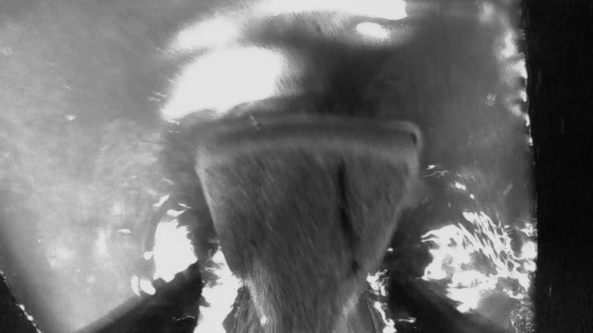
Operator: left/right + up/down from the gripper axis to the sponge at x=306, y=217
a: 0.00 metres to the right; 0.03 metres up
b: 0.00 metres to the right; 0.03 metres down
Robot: a
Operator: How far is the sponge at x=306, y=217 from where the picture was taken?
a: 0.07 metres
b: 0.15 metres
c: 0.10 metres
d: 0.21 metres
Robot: a
